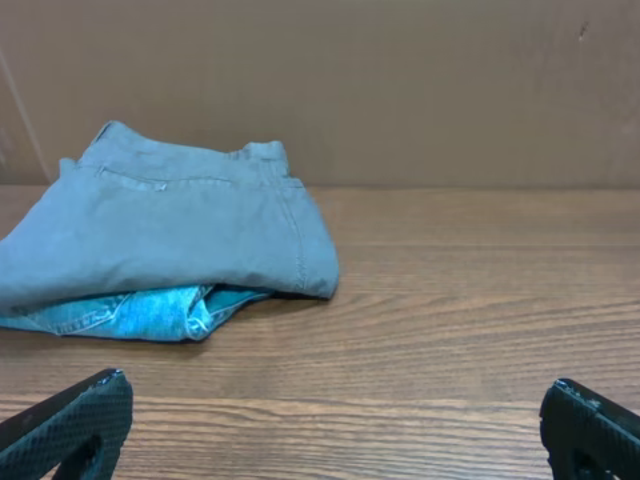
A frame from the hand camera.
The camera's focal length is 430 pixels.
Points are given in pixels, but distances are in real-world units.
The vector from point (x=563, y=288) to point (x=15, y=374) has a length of 18.4 in.
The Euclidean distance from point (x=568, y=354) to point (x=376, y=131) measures 14.2 in.
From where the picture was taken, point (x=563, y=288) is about 15.7 in away.
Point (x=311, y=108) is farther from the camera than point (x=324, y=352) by 8.9 in.
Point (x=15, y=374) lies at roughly 13.1 in from the camera.
